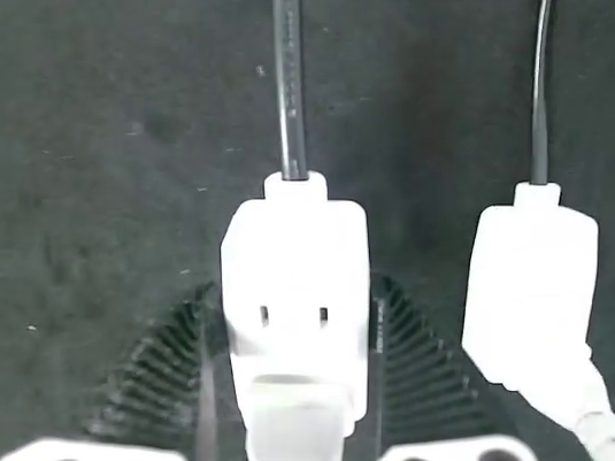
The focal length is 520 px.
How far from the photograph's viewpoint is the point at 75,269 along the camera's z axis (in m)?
0.17

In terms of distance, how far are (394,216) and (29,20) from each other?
0.396 ft

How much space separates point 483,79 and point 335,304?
80 millimetres

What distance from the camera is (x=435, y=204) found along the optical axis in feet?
0.52

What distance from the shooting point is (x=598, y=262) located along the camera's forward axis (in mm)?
160

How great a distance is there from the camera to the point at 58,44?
0.15 m

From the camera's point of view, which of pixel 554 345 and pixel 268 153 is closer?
pixel 554 345

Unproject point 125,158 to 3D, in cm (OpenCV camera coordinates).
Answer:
(-5.5, -2.2, 16.1)

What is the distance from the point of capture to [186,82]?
0.500 ft

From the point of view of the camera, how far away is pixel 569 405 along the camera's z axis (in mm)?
127

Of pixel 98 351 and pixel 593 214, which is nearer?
pixel 593 214

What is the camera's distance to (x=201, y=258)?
0.17 m

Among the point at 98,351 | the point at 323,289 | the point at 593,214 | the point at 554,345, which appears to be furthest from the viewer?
the point at 98,351

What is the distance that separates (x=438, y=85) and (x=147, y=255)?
10.4 cm

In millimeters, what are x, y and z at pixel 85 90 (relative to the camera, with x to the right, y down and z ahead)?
(-65, -41, 156)

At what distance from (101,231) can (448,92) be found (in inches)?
4.53

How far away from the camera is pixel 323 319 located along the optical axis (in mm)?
117

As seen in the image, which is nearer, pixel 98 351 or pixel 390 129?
pixel 390 129

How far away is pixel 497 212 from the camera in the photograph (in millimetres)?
144

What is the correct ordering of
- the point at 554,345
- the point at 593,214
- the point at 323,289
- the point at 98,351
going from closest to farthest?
the point at 323,289 → the point at 554,345 → the point at 593,214 → the point at 98,351

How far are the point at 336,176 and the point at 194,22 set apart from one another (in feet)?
0.20

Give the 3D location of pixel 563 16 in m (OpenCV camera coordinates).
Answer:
(0.070, -0.058, 0.140)
